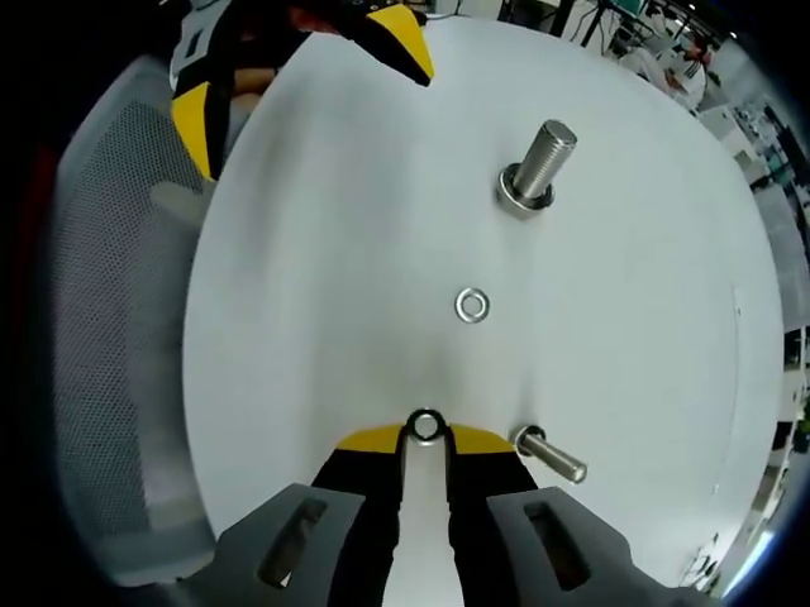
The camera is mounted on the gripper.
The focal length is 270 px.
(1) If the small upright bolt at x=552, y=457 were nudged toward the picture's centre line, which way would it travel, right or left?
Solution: left
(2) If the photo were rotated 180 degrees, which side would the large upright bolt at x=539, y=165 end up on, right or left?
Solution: left
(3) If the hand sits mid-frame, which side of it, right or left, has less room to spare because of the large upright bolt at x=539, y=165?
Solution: right
